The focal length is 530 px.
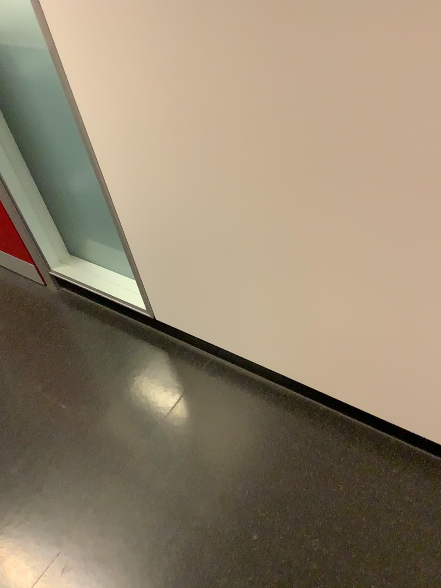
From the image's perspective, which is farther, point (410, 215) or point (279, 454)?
point (279, 454)

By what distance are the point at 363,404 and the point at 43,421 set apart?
2.83 feet

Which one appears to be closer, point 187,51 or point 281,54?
point 281,54

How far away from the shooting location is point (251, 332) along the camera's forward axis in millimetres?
1292

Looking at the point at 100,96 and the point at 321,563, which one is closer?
the point at 100,96

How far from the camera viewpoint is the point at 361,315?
40.1 inches

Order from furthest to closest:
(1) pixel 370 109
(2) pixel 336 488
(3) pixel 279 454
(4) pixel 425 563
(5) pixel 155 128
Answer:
1. (3) pixel 279 454
2. (2) pixel 336 488
3. (4) pixel 425 563
4. (5) pixel 155 128
5. (1) pixel 370 109

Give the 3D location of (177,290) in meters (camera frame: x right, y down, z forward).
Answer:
(-0.11, -0.01, 1.36)

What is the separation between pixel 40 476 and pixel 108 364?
0.36 m

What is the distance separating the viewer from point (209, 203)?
1051 millimetres

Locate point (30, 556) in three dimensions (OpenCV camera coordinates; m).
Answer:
(-0.44, 0.60, 1.21)

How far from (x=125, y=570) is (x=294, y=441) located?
1.58ft

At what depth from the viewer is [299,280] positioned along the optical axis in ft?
3.45

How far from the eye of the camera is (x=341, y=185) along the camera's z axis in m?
0.83

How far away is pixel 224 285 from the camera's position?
4.00 ft

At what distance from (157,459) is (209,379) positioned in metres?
0.26

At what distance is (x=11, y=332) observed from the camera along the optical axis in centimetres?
174

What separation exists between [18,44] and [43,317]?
867 millimetres

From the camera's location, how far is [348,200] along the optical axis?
0.85 m

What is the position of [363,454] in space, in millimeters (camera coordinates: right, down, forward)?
(339, 379, 1253)

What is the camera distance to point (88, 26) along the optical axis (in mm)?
913

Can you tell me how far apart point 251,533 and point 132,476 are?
33 cm

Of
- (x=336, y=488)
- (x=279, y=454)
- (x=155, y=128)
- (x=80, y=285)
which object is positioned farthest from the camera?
(x=80, y=285)
